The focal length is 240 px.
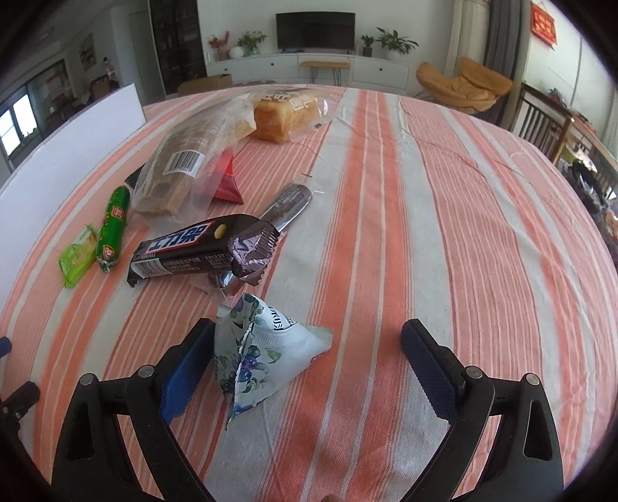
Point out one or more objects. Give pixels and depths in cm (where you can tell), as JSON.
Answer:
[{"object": "brown chocolate bar", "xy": [201, 247]}, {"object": "red packet", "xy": [228, 184], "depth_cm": 12.8}, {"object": "white floral pyramid packet", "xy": [263, 348]}, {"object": "bagged bread loaf", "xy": [286, 114]}]

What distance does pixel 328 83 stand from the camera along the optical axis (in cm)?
205.4

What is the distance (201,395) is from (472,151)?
11.31 inches

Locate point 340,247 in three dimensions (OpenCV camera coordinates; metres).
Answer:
(0.016, -0.003, 0.109)

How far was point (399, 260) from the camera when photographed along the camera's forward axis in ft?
0.342

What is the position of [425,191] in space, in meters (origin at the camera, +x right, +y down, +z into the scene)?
(0.077, -0.041, 0.136)

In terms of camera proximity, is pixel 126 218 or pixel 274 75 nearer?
pixel 126 218

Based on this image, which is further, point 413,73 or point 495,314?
point 413,73

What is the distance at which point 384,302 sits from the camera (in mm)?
92

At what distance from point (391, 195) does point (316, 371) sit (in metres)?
0.107

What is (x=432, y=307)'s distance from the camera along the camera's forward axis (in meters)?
0.089

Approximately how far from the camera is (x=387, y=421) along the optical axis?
6.3 cm

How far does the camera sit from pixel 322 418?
0.065m

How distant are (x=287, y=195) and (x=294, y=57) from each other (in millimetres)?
2737

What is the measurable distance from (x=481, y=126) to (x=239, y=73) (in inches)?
114.43

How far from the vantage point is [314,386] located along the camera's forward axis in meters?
0.073

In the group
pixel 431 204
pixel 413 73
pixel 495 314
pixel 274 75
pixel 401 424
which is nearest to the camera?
pixel 401 424

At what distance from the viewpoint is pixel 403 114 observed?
0.233 metres
